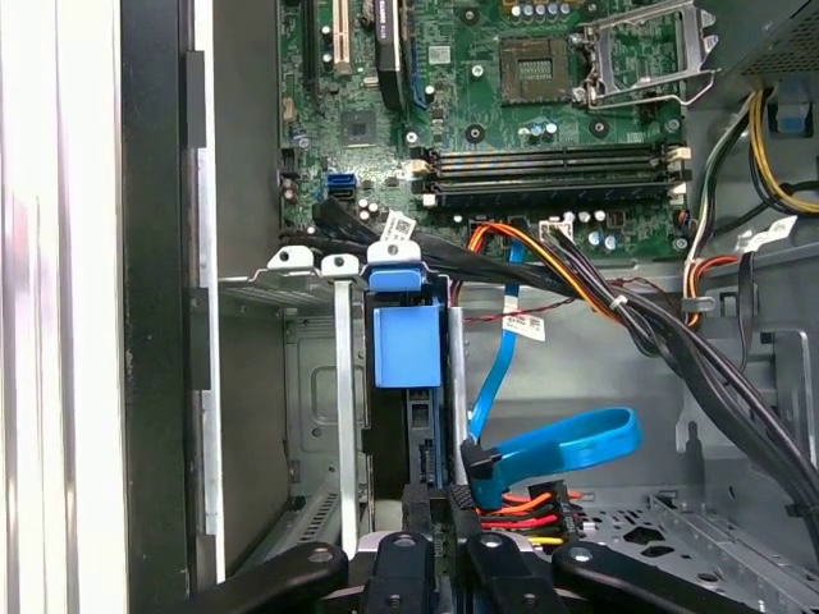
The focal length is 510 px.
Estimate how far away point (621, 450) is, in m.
0.170
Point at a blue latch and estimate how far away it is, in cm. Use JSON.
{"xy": [595, 438], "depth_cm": 17.9}
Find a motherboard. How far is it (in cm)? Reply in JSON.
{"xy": [453, 114], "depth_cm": 31.0}
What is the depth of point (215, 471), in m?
0.157
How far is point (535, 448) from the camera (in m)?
0.194
